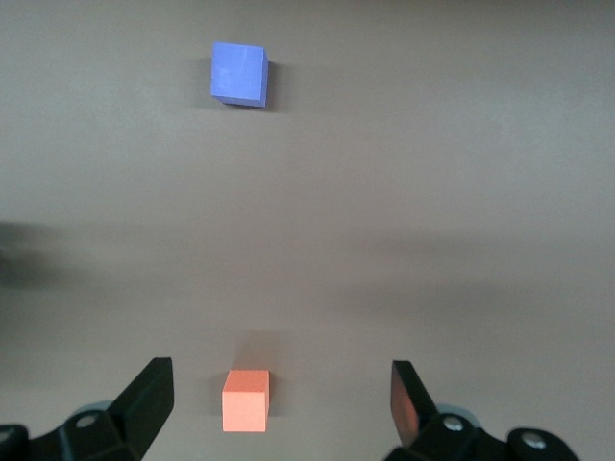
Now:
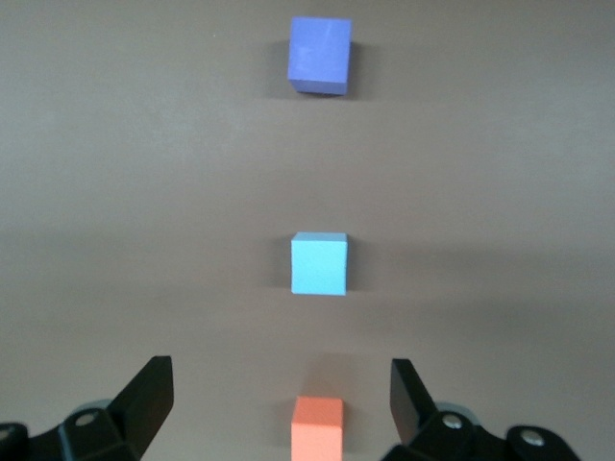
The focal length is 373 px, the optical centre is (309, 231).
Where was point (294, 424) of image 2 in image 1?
[225, 395]
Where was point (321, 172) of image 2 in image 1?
[245, 174]
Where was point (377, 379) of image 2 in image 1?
[298, 351]
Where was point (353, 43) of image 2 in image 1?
[270, 63]
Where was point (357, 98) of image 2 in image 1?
[276, 110]
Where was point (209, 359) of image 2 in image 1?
[148, 340]
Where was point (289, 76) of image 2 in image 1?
[212, 92]
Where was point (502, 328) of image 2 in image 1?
[399, 305]
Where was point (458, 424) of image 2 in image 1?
on the gripper
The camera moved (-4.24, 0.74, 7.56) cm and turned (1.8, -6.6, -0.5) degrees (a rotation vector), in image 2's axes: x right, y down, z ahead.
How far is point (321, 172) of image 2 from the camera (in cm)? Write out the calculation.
Match in image 1: (245, 174)
Lens distortion: small
Without the rotation = (245, 174) rotated by (-1.8, 6.6, 0.5) degrees = (289, 186)
Parallax in x = 289 − 321 = -32 px
Pixels from centre = 289 − 309 = -20 px
Depth = (focal length × move right − pixels from centre × move ahead) / parallax = (373 × (-4.24) − (-20) × 7.56) / (-32) = (-1581.52 − (-151.2)) / (-32) = -1430.32 / (-32) = 44.7 cm
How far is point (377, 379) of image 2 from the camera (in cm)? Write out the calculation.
Match in image 1: (298, 351)
Lens distortion: small
Without the rotation = (298, 351) rotated by (-1.8, 6.6, 0.5) degrees = (340, 365)
Parallax in x = 340 − 377 = -37 px
Pixels from centre = 340 − 309 = 31 px
Depth = (focal length × move right − pixels from centre × move ahead) / parallax = (373 × (-4.24) − 31 × 7.56) / (-37) = (-1581.52 − 234.36) / (-37) = -1815.88 / (-37) = 49.1 cm
